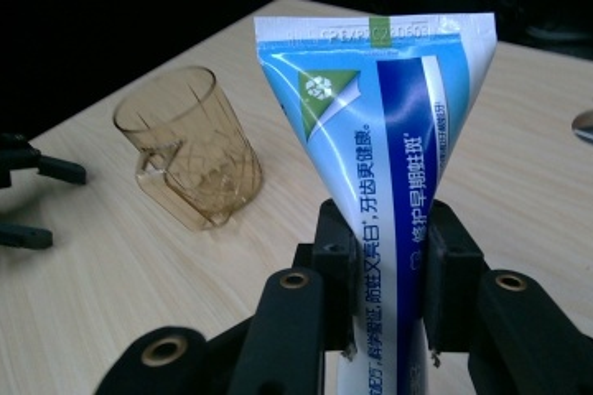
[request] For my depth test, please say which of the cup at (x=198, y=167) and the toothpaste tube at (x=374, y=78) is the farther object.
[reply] cup
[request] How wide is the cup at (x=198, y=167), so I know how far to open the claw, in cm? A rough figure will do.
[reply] 8
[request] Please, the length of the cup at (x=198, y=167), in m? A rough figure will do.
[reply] 0.13
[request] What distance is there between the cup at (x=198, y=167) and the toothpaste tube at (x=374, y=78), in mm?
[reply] 208
